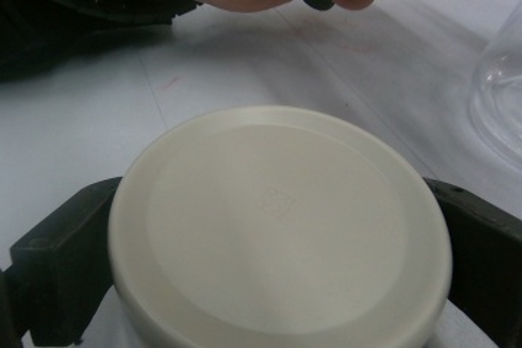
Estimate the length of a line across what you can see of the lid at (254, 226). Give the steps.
Real size ≈ 7.5 cm
Edges: (109, 226), (445, 226)
Size in the image = 445 − 109 = 336 px
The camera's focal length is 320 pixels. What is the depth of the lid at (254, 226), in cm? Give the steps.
Distance from the camera = focal length × real size ÷ size in the image = 320 × 7.5 ÷ 336 = 7.1 cm
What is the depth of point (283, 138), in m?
0.087
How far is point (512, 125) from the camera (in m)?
0.137
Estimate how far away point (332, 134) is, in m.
0.087
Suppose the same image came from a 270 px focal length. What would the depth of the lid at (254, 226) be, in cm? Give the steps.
Distance from the camera = focal length × real size ÷ size in the image = 270 × 7.5 ÷ 336 = 6.0 cm
